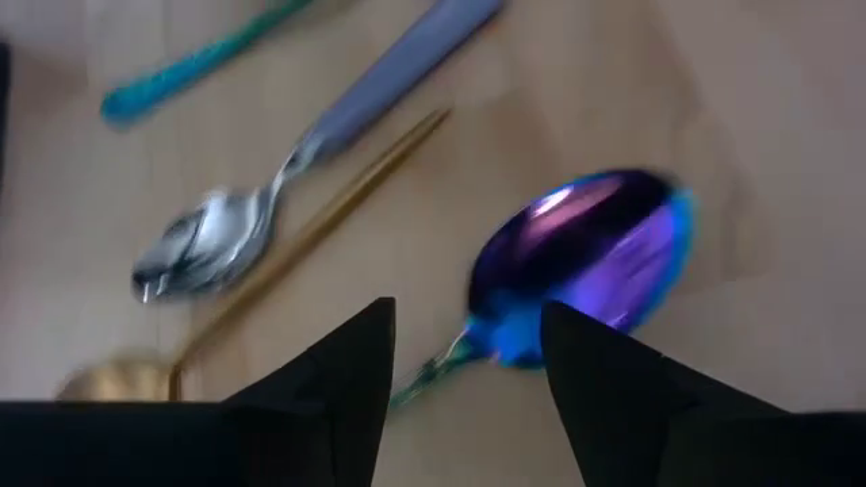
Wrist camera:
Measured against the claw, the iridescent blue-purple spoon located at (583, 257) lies right.
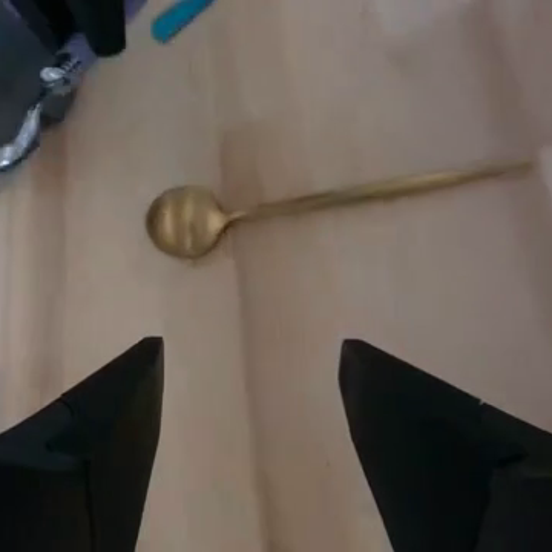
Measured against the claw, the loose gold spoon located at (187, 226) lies left.
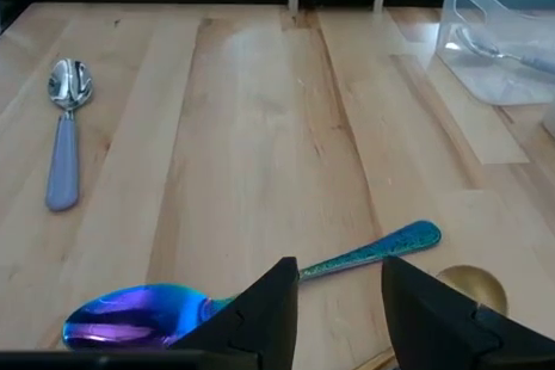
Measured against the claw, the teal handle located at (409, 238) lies right.
